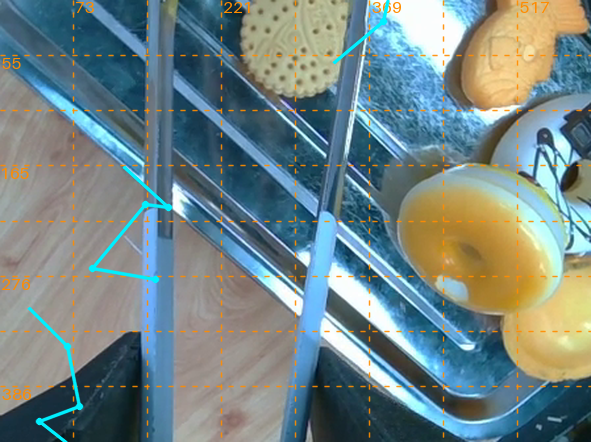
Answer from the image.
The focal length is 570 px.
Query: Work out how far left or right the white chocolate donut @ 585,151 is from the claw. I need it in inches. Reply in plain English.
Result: 5.5 in right, approximately.
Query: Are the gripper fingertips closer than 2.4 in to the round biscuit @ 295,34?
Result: nope
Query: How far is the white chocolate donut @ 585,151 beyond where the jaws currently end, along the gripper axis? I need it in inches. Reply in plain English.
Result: Something like 4.1 in.
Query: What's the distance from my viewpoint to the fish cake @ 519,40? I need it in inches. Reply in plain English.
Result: Around 8.8 in.
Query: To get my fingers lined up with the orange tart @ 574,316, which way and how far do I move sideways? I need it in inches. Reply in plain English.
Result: 6.1 in right, more or less.
